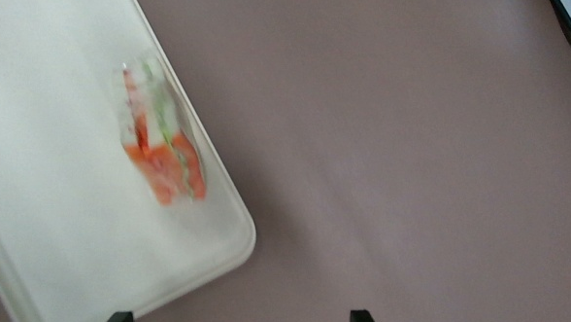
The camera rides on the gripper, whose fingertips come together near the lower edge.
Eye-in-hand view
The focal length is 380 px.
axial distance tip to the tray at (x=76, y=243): 227 millimeters
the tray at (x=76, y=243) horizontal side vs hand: Left
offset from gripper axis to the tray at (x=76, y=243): Left by 191 millimeters, down by 35 millimeters
